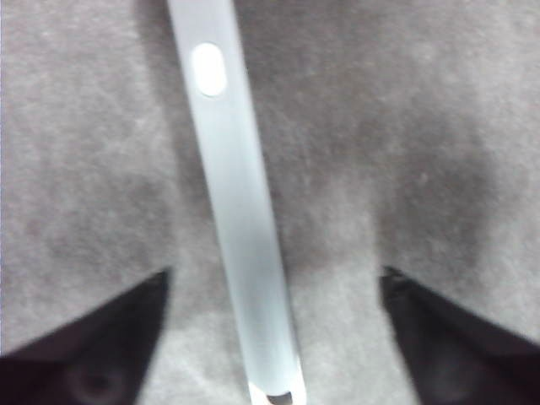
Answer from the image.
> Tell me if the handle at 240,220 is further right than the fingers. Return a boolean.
false
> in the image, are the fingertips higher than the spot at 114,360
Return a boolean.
true
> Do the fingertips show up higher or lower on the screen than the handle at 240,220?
lower
